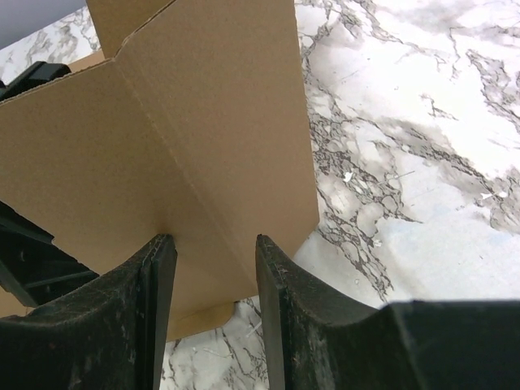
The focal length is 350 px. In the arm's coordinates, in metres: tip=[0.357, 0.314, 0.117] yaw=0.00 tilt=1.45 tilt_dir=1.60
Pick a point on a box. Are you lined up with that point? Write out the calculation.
Box: at (151, 146)
Going straight down, the gripper lands at: (224, 256)
Error right in the picture ≈ -0.003 m
Error up in the picture ≈ 0.007 m
Picture right, in the arm's axes = (cos(yaw), sin(yaw)) = (cos(0.00), sin(0.00)) = (1.000, 0.000)
Picture up, in the arm's axes = (-sin(yaw), cos(yaw)) = (0.000, 1.000)
Move = error right × picture right + error up × picture up = -0.003 × (1.000, 0.000) + 0.007 × (0.000, 1.000) = (-0.003, 0.007) m
New position = tip + move = (0.357, 0.314) + (-0.003, 0.007) = (0.354, 0.321) m
Length of the move = √((-0.003)² + 0.007²) = 0.008 m
Lined up (within 0.02 m)? 0.008 < 0.02, so yes
